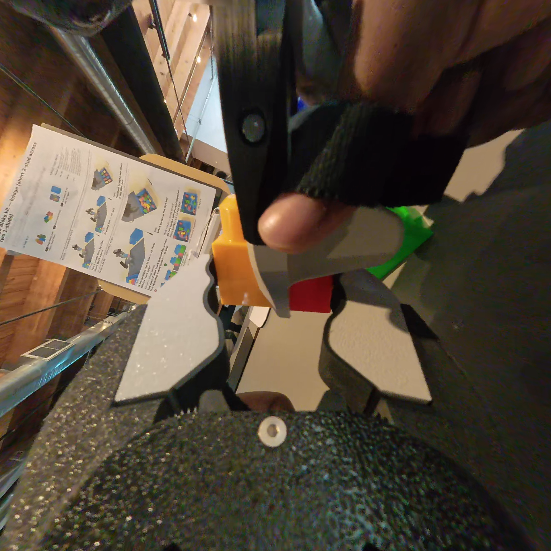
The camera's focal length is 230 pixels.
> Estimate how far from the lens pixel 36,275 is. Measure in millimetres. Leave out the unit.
3742
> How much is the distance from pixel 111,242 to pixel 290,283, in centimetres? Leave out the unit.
58.7
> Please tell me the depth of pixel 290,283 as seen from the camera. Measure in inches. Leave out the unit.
3.9
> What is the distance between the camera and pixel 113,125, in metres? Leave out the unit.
3.822
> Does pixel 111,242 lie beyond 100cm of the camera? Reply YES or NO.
NO
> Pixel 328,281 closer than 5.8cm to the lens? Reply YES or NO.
NO
